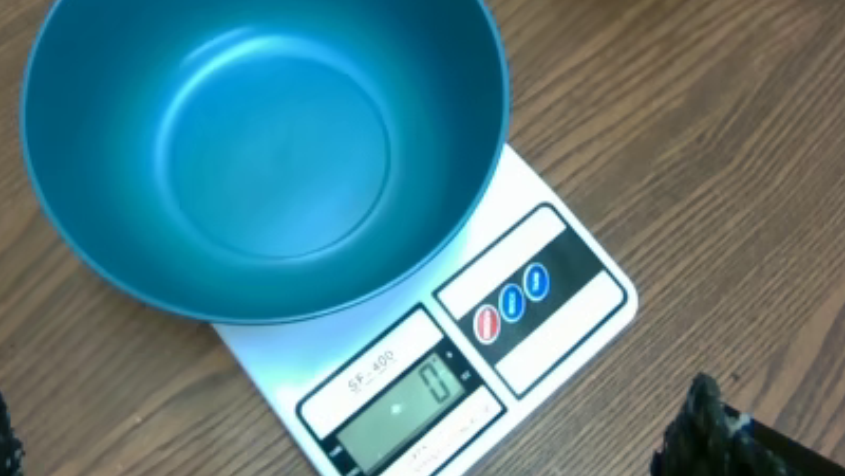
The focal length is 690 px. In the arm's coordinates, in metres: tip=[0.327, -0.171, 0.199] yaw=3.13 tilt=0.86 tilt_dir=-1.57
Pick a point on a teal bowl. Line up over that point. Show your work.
Teal bowl: at (267, 100)
Going straight down, the gripper lands at: (351, 463)
Offset right in the picture ≈ -0.040 m
Offset up in the picture ≈ 0.149 m
Picture right, in the arm's axes = (cos(yaw), sin(yaw)) = (cos(3.13), sin(3.13)) = (-1.000, 0.012)
Picture up, in the arm's axes = (-sin(yaw), cos(yaw)) = (-0.012, -1.000)
Move = offset right × picture right + offset up × picture up = -0.040 × (-1.000, 0.012) + 0.149 × (-0.012, -1.000) = (0.038, -0.149) m
Goal = tip + move = (0.327, -0.171) + (0.038, -0.149) = (0.365, -0.320) m
Length of the move = √(0.038² + (-0.149)²) = 0.154 m
Already lined up (within 0.02 m)? 0.154 ≥ 0.02, so no
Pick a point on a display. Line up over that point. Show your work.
Display: at (417, 398)
Going straight down, the gripper lands at: (351, 463)
Offset right in the picture ≈ 0.026 m
Offset up in the picture ≈ 0.024 m
Picture right, in the arm's axes = (cos(yaw), sin(yaw)) = (cos(3.13), sin(3.13)) = (-1.000, 0.012)
Picture up, in the arm's axes = (-sin(yaw), cos(yaw)) = (-0.012, -1.000)
Move = offset right × picture right + offset up × picture up = 0.026 × (-1.000, 0.012) + 0.024 × (-0.012, -1.000) = (-0.026, -0.024) m
Goal = tip + move = (0.327, -0.171) + (-0.026, -0.024) = (0.301, -0.195) m
Length of the move = √((-0.026)² + (-0.024)²) = 0.035 m
Already lined up (within 0.02 m)? 0.035 ≥ 0.02, so no
